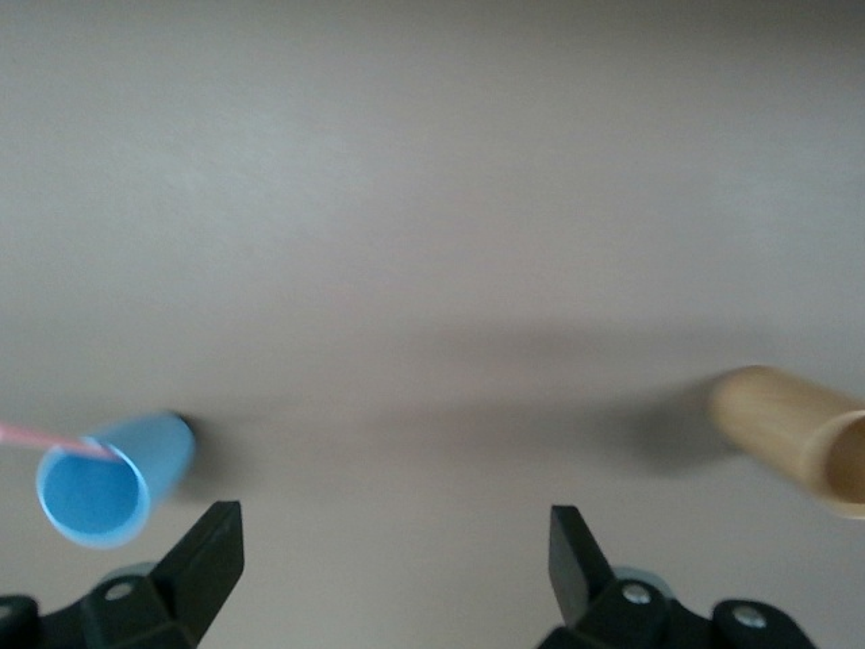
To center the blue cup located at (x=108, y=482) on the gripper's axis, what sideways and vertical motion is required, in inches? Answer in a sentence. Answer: Move 10.1 inches left and 3.9 inches down.
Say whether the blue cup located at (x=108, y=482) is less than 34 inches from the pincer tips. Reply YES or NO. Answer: YES.
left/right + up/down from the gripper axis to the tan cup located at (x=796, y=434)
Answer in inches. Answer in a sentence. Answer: Move 10.8 inches right and 1.7 inches down.
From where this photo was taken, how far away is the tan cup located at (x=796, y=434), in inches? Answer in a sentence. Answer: It's roughly 14.8 inches from the lens.
